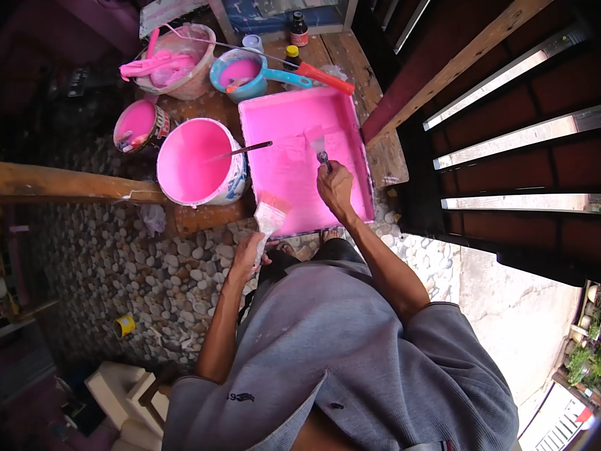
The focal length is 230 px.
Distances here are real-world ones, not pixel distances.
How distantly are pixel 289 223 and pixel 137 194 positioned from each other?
0.369 m

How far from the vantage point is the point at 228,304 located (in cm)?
39.5

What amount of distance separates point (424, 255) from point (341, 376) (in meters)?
1.412

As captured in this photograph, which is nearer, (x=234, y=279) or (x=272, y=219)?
(x=234, y=279)

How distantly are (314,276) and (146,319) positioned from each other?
1.696 meters

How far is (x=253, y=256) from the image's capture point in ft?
1.467

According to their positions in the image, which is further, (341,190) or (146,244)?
(146,244)

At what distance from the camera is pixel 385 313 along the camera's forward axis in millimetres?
318

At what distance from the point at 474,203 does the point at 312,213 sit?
161.5cm

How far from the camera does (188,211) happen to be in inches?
23.50

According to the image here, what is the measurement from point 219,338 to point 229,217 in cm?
32.8

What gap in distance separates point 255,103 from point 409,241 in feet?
3.997

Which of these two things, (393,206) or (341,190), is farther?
(393,206)

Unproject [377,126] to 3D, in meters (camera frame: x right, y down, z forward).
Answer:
(0.150, -0.192, 0.402)

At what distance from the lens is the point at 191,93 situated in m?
0.532

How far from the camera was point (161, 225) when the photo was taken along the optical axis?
55.9 centimetres

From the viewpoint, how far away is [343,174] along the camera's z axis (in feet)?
1.395

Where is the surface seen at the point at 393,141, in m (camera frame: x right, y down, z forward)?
(0.263, -0.237, 0.584)

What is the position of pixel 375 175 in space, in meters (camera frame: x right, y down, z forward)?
(0.203, -0.135, 0.592)

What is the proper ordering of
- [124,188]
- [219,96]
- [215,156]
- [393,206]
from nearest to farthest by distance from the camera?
[124,188] → [215,156] → [219,96] → [393,206]

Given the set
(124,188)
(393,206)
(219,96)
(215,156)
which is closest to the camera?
(124,188)

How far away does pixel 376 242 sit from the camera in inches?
15.12

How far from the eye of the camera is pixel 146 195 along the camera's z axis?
45.8cm
